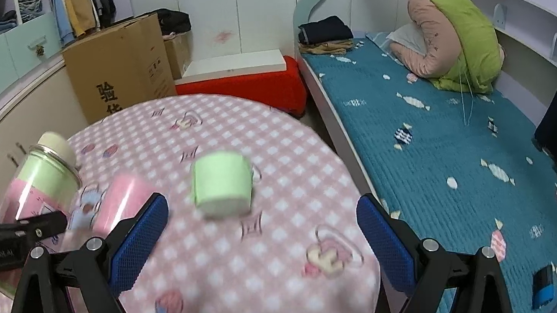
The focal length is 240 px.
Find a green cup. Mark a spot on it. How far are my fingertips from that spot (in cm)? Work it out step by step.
Where the fingertips would meet: pixel (262, 195), depth ≈ 12.9 cm
Green cup: pixel (222, 183), depth ≈ 20.1 cm
Forward = object depth - fingertip depth = 20.1 - 12.9 = 7.2 cm
Right of the fingertips ≈ -3.4 cm
Down from the fingertips ≈ 1.0 cm
Total distance = √(forward² + right² + down²) = √(7.2² + (-3.4)² + 1.0²) = 8.0 cm
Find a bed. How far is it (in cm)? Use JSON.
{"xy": [452, 148], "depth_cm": 61.7}
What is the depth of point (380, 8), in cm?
140.8
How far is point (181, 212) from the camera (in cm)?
23.6
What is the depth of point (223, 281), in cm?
17.1
